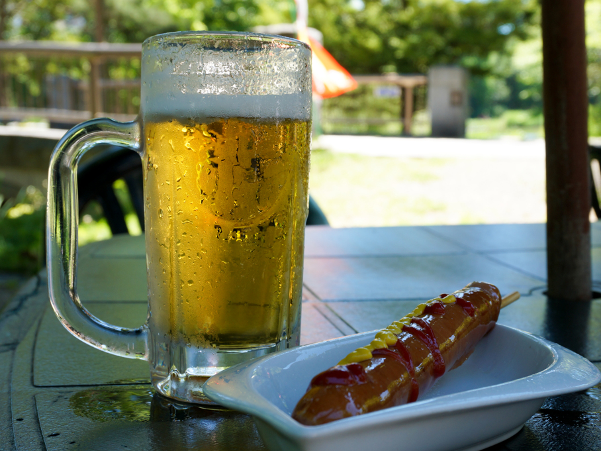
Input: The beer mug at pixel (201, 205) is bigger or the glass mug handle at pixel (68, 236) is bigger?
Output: the beer mug
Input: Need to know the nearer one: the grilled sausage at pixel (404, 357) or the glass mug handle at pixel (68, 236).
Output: the grilled sausage
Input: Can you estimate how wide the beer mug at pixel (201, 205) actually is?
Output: 11.6 centimeters
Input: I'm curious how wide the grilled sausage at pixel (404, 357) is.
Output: 2.9 centimeters
